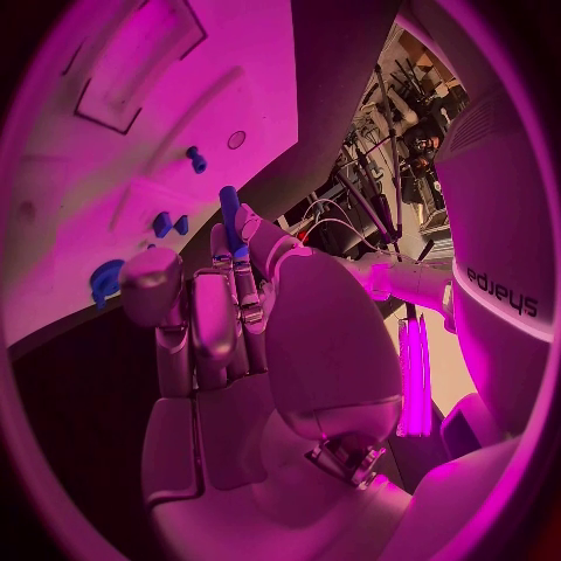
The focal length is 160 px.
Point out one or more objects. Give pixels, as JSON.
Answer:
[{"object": "blue peg", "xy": [230, 217]}]

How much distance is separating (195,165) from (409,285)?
1.635ft

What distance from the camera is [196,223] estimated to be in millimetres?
243

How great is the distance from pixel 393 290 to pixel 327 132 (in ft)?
1.234

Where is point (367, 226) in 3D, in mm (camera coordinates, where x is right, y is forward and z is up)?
(828, 1270, 391)

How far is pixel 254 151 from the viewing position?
0.184 meters

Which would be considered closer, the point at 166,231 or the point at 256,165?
the point at 166,231

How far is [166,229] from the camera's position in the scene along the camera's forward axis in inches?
6.27

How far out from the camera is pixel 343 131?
0.273 meters

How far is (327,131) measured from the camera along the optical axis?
0.247m

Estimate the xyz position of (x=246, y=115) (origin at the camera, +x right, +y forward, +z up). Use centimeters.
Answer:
(-3.1, 12.3, 13.2)

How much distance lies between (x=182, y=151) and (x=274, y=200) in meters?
0.327

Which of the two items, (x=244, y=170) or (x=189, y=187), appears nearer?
(x=189, y=187)

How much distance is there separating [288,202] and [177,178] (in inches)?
17.06

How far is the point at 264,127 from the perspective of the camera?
6.16 inches

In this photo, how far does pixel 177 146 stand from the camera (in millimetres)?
103

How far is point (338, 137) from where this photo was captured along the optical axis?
288mm

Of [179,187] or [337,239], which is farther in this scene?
[337,239]
